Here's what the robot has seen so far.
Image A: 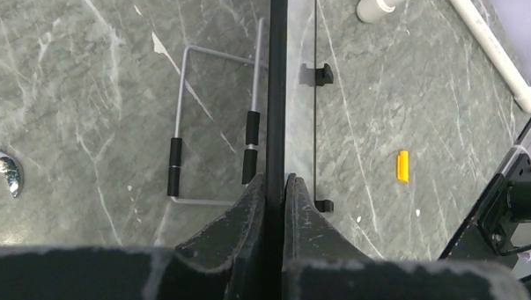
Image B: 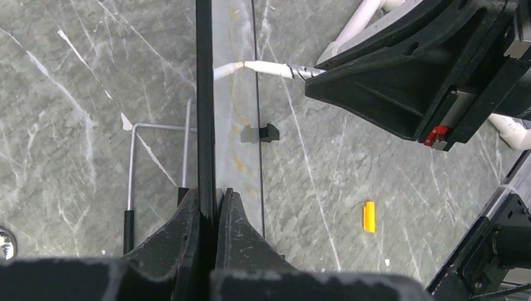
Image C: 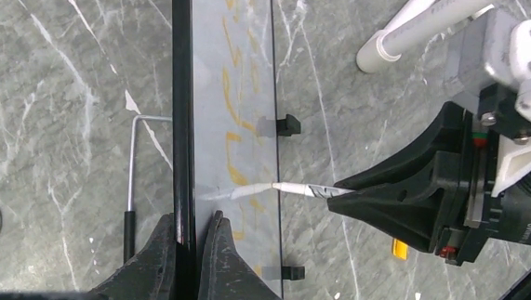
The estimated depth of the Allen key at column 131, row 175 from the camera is 372 millimeters.
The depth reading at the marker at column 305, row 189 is 334 millimeters.
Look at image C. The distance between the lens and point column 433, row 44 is 559 millimeters.
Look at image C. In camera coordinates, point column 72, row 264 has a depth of 338 millimeters.
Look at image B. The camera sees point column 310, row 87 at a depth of 254 millimeters.
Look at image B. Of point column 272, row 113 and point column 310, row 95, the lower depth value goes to point column 310, row 95.
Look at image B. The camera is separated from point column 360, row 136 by 521 millimeters.
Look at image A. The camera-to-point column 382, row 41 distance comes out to 517 millimeters.
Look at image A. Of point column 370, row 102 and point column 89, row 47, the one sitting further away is point column 370, row 102.
